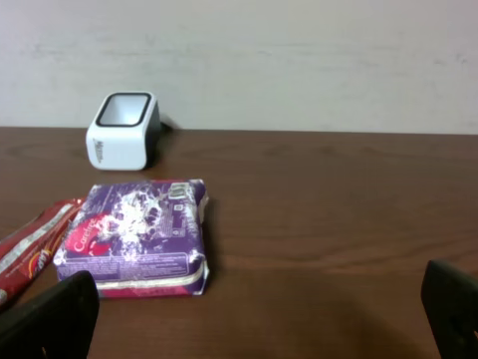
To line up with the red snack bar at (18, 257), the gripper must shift left.
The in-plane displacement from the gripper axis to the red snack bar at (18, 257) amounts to 221 millimetres left and 121 millimetres down.
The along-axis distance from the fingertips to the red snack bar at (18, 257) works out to 169 millimetres.
